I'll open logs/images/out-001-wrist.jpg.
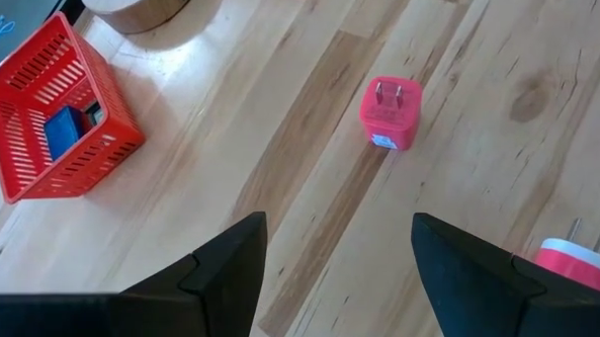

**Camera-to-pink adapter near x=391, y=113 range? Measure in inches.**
In this image, the depth of the pink adapter near x=391, y=113 is roughly 7.8 inches.

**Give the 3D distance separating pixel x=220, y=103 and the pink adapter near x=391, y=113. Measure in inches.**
Between pixel x=220, y=103 and the pink adapter near x=391, y=113, the distance is 6.3 inches.

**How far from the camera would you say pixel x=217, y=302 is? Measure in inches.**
The camera is separated from pixel x=217, y=302 by 2.5 inches.

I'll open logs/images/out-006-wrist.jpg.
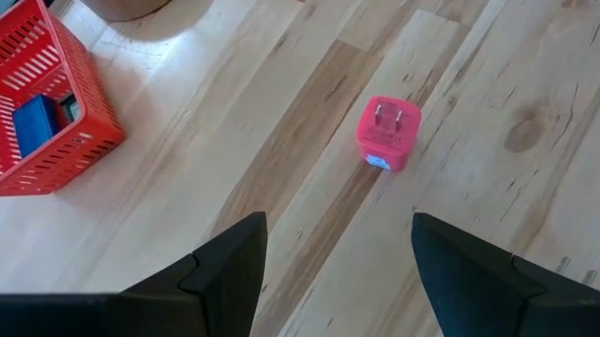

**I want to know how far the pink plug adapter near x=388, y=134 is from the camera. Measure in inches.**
Relative to the camera, the pink plug adapter near x=388, y=134 sits at a depth of 7.6 inches.

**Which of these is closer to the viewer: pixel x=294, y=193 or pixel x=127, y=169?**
Out of pixel x=294, y=193 and pixel x=127, y=169, closest to the camera is pixel x=294, y=193.

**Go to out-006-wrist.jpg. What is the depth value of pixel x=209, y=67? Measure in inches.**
Along the camera's viewing axis, pixel x=209, y=67 is 11.4 inches out.

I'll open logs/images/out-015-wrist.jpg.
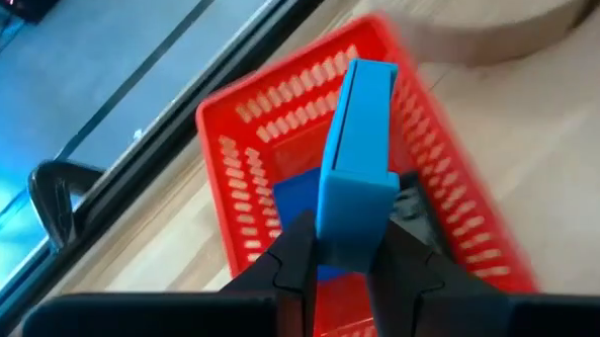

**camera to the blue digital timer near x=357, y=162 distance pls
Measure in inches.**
By my estimate, the blue digital timer near x=357, y=162 is 3.0 inches from the camera.

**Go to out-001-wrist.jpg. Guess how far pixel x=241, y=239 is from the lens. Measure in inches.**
From where the picture was taken, pixel x=241, y=239 is about 3.3 inches away.

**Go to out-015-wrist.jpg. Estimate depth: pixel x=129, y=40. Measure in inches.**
Along the camera's viewing axis, pixel x=129, y=40 is 72.3 inches out.

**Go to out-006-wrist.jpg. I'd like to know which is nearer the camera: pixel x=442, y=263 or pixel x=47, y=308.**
Of pixel x=442, y=263 and pixel x=47, y=308, the lower depth value goes to pixel x=47, y=308.

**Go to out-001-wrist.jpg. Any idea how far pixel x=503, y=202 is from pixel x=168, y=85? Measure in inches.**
Measured point to point, pixel x=503, y=202 and pixel x=168, y=85 are 11.8 inches apart.

